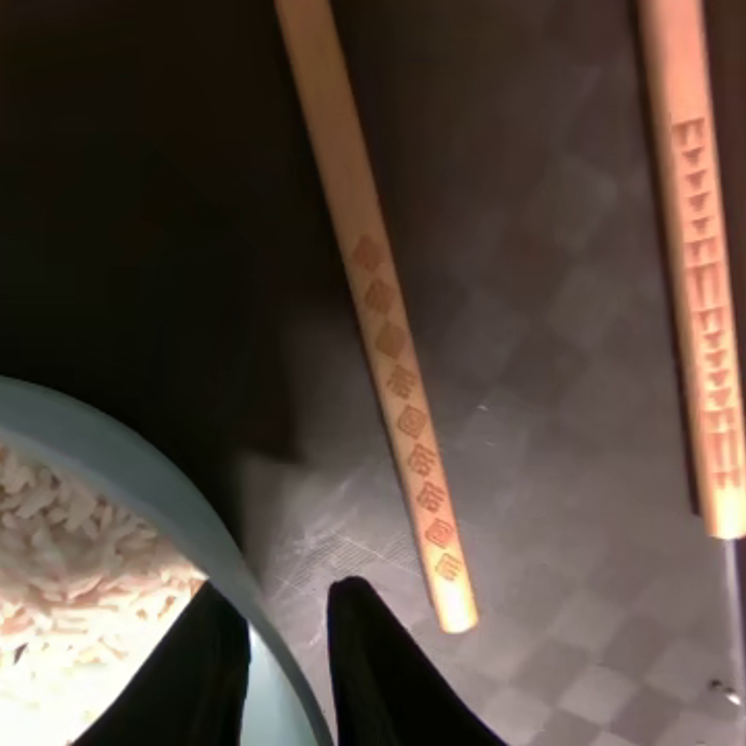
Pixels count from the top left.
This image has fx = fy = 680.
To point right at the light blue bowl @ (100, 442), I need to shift 2.6 cm left and 1.8 cm up.
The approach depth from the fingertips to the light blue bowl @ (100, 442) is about 1.6 cm.
